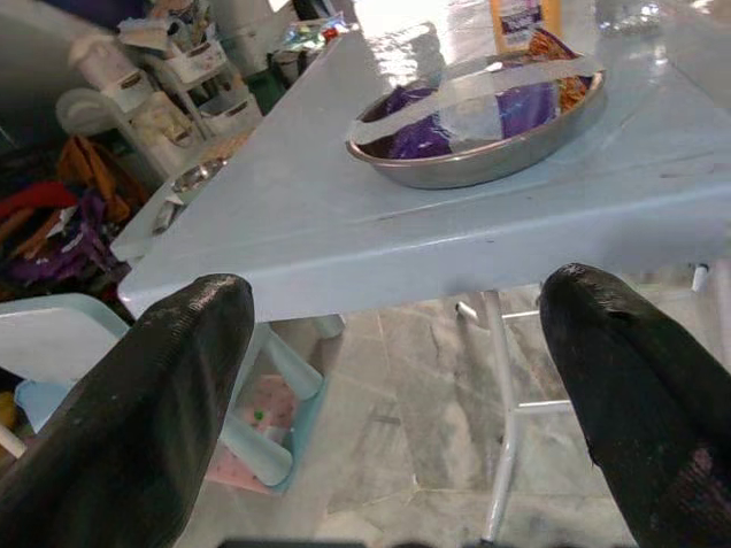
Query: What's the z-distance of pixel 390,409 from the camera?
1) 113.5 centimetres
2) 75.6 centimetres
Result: 1) 113.5 centimetres
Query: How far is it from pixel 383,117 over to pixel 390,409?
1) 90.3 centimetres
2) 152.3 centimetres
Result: 1) 90.3 centimetres
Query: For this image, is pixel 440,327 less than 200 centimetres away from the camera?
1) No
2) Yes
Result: 2) Yes
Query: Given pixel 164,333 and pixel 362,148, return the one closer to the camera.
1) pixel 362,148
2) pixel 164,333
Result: 2) pixel 164,333
